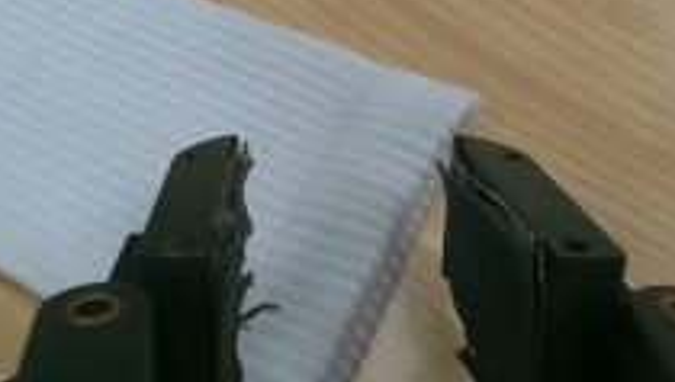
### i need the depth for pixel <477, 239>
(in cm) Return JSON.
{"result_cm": 9.1}

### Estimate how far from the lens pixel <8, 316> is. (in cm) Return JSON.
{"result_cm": 12.5}

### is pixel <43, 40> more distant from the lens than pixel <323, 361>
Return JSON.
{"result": true}

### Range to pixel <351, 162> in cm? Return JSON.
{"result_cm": 13.5}

